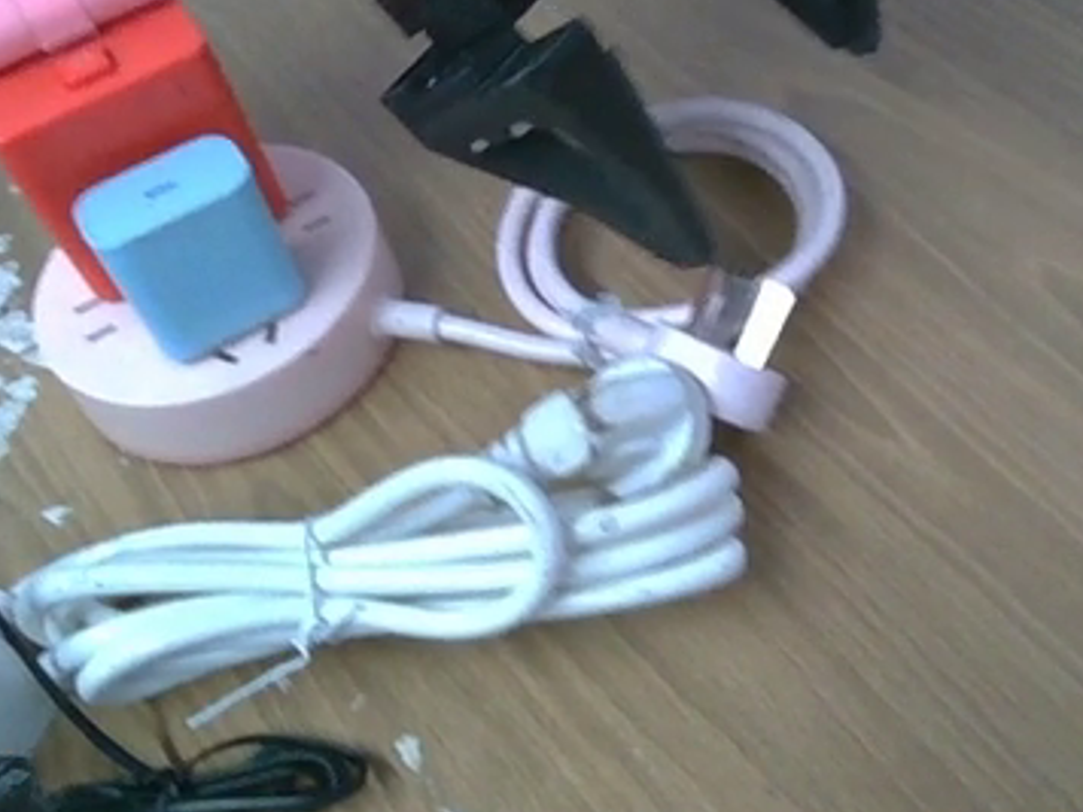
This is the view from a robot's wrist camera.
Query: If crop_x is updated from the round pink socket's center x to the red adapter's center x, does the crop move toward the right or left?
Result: left
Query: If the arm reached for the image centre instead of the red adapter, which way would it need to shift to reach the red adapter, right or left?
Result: left
